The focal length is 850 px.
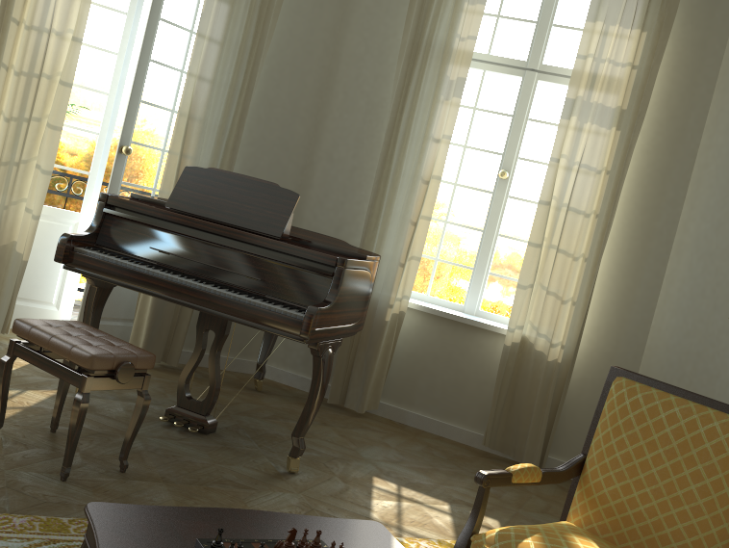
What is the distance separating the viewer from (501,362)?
18.8 feet

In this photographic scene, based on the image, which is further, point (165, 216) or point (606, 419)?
point (165, 216)

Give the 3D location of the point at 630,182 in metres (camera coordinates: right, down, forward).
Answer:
(1.77, -0.61, 5.66)

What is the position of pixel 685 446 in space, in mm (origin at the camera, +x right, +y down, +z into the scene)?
(1022, 548, 2716)

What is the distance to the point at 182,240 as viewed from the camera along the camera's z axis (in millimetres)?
4550

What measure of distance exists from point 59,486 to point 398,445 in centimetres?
248

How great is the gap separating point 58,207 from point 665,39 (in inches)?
168

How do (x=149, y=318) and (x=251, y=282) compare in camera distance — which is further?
(x=149, y=318)

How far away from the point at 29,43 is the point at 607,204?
3.83 meters

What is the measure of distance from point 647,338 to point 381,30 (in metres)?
2.89

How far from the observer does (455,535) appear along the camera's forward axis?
4122 millimetres

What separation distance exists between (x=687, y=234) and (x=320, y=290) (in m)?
2.62

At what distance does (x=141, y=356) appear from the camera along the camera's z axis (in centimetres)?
377

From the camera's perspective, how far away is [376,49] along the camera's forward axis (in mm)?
6262

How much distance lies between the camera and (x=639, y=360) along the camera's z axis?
5628 mm

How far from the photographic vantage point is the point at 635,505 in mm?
2786

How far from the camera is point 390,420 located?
615 centimetres

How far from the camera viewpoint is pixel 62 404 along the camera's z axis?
4.15 m

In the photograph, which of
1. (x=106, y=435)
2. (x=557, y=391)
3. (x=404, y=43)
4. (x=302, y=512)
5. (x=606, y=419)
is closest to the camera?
(x=606, y=419)

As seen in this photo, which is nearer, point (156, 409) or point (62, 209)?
point (156, 409)

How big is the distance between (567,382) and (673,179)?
1.51 m

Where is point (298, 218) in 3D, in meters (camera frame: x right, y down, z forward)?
(-0.50, -0.42, 6.45)

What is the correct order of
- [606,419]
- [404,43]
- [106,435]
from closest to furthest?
1. [606,419]
2. [106,435]
3. [404,43]
